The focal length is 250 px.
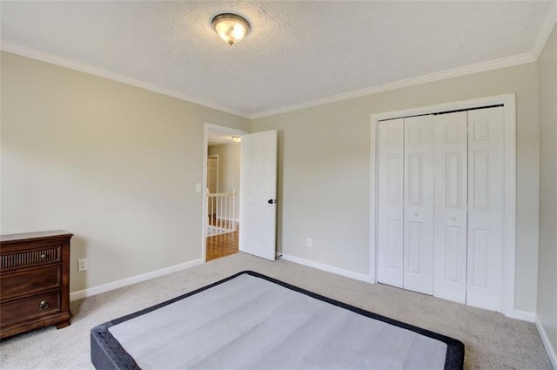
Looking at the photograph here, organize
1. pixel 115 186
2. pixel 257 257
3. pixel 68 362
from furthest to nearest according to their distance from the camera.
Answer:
pixel 257 257 > pixel 115 186 > pixel 68 362

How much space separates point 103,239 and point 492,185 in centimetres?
395

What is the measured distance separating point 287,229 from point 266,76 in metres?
2.23

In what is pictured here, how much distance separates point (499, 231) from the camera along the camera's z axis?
7.75ft

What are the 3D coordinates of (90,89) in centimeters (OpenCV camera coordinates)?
(-193, -98, 258)

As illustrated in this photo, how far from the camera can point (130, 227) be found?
2904mm

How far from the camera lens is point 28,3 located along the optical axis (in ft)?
5.46

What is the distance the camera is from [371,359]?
4.38 ft

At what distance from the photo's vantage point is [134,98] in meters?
2.91

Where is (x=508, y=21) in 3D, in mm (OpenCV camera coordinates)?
(1626, -1156, 1782)

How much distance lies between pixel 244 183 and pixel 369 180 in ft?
6.86

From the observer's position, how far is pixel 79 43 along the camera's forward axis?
213 centimetres

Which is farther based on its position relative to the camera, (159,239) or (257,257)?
(257,257)

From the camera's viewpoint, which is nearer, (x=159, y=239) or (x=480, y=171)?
(x=480, y=171)

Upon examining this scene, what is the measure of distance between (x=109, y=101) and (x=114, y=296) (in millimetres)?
2049

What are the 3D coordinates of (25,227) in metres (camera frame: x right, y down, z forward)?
(-2.23, 0.38, 2.23)

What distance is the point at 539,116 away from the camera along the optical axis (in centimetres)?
216

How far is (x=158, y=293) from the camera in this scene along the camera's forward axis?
267 cm

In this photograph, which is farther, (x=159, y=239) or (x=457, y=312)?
(x=159, y=239)

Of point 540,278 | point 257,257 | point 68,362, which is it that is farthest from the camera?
point 257,257

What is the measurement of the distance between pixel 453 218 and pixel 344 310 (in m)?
1.63

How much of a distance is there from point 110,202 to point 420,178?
3395 mm

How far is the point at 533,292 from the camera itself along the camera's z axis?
219cm
